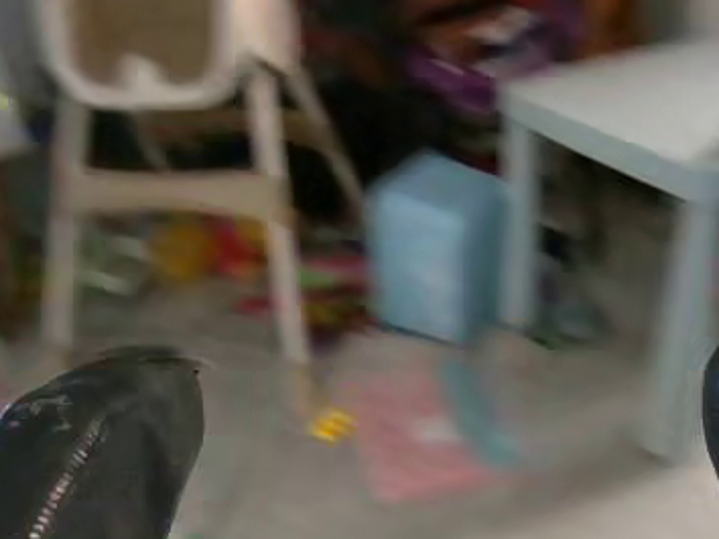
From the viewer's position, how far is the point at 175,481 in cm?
9.5

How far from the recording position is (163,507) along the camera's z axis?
0.09m

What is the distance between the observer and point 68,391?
3.11 inches

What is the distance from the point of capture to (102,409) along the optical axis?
0.08 meters

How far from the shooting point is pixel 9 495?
0.07 metres

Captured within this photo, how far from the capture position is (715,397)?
0.09 m
